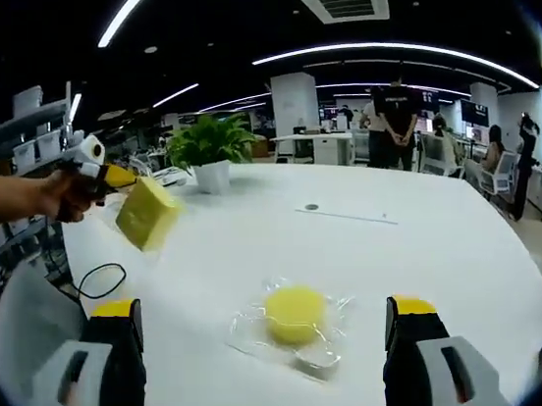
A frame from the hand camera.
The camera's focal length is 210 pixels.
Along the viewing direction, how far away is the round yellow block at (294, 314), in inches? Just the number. 8.6
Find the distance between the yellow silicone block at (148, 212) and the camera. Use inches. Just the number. 8.9
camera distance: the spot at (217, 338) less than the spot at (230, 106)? Yes
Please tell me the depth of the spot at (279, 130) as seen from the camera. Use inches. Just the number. 204.0
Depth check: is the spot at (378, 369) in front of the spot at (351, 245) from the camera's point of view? Yes
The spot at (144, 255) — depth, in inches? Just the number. 16.9
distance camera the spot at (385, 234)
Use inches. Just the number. 16.2
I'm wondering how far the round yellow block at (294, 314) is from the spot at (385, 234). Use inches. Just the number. 12.1
